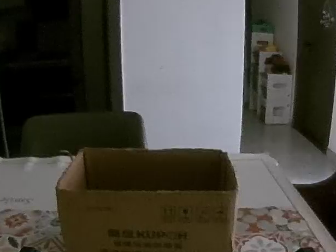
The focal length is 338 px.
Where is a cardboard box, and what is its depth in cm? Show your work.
Position in the image: (146, 215)
Edges: (58, 215), (234, 216)
Apparent span = sqrt((234 - 58)^2 + (216 - 215)^2) = 176 px
Real span: about 22.8 cm
Depth = focal length * real span / apparent span = 338 * 22.8 / 176 = 43.8 cm
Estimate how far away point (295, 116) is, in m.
3.625
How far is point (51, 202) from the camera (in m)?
0.683
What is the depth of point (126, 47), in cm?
154.7
